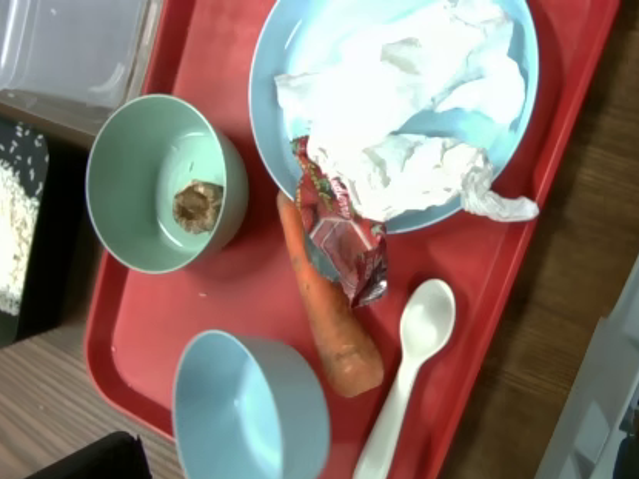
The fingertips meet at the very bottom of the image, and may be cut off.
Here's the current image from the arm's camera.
Please check if the fingers are aligned to the carrot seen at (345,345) within 4 centimeters. -> no
What is the distance between the camera and the white tissue seen at (424,62), in cm? No need to be exact. Leave out the unit. -> 28
How far is the red tray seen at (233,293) displaced sideways from the gripper fingers, in cm? No need to be exact. Leave out the unit. Count right as positive. -> -11
Determine if the end effector, advanced 50 centimeters along its pointing direction, would still be short of the red tray. -> no
